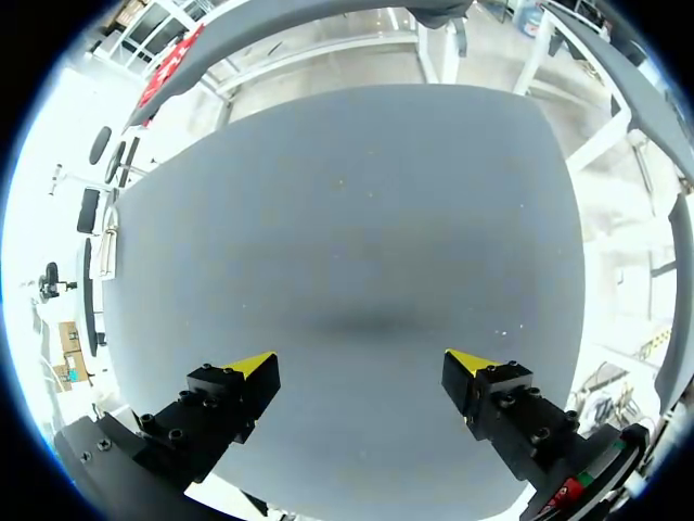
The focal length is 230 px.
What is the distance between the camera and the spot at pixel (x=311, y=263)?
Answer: The camera is 23.1 cm from the spot at pixel (x=311, y=263).
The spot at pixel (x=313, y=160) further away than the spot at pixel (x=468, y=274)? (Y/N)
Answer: Y
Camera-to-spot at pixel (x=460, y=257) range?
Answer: Its depth is about 20.2 cm.
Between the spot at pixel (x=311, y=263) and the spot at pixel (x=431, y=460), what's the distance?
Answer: Roughly 27.0 cm in a straight line.
